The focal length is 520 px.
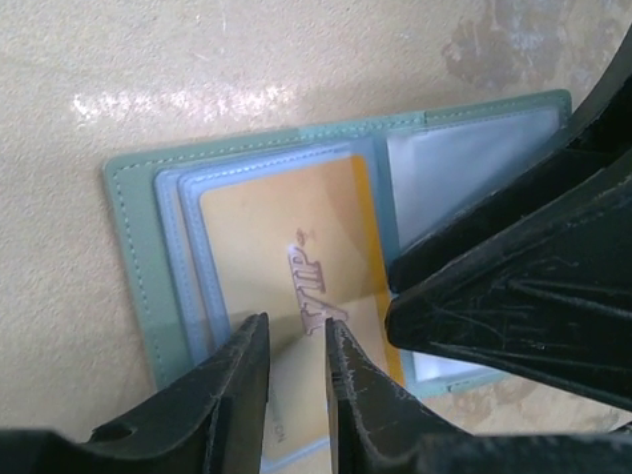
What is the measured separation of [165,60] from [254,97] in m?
0.027

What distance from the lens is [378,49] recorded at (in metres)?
0.173

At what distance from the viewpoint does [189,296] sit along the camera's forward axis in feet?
0.506

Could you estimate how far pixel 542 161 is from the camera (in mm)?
153

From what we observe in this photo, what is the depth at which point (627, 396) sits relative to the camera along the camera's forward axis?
124 millimetres

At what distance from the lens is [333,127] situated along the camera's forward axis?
0.168 meters

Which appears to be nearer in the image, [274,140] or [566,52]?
[274,140]

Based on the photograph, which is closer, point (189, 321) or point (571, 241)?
point (571, 241)

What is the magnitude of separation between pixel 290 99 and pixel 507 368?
0.100 metres

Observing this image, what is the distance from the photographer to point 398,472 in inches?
1.67

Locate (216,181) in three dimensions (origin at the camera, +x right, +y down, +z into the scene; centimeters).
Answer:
(-2.9, -1.6, 15.3)

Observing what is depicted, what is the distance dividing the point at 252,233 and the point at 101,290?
4.6 centimetres

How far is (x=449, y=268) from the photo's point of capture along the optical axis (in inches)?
5.43

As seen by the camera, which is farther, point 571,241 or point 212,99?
point 212,99

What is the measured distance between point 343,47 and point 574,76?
4.31 inches

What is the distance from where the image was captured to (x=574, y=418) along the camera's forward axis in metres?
0.242

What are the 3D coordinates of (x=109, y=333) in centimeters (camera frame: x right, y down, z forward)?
(-5.8, 2.7, 14.6)

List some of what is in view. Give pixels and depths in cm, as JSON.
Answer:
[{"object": "tan-orange card", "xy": [276, 225], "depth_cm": 16.2}]
